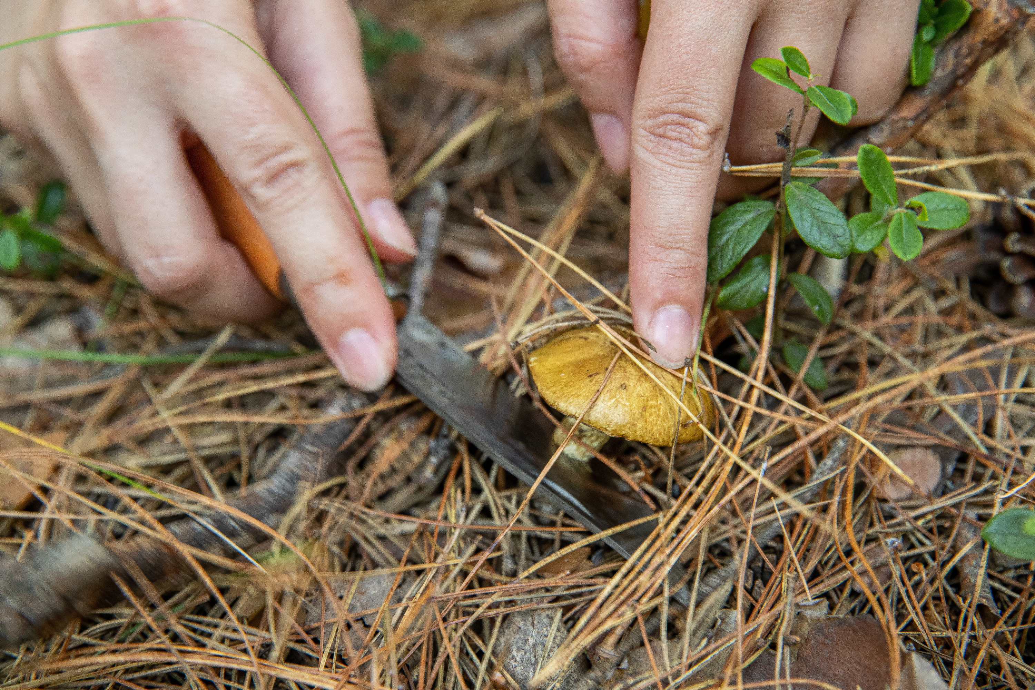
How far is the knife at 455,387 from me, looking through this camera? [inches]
The depth is 5.3 inches.

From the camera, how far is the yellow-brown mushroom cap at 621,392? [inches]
It's roughly 4.4 inches from the lens.

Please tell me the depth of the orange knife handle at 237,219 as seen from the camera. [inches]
Roughly 5.9 inches.

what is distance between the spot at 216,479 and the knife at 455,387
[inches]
2.3 inches

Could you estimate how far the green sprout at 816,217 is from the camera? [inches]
Maybe 4.5 inches.

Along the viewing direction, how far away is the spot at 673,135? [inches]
Approximately 4.5 inches.

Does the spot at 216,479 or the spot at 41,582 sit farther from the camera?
Farther: the spot at 216,479

